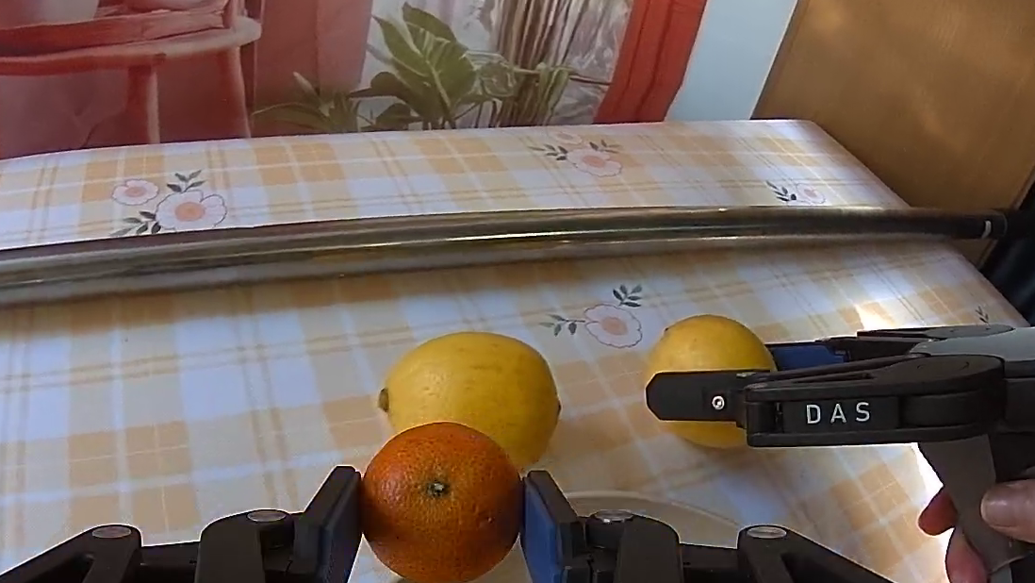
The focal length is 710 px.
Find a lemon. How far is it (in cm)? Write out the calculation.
Pixel: (478, 379)
Endpoints: (393, 366), (558, 417)
Apparent size = √((558 - 393)² + (417 - 366)²) = 173 px
True size ≈ 6.2 cm
Depth = focal length × true size / apparent size = 710 × 6.2 / 173 = 25.4 cm
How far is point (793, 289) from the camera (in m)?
0.399
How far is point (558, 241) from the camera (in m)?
0.358
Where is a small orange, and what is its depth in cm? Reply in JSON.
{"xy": [441, 494], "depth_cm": 13.2}
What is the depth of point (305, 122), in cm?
74.2
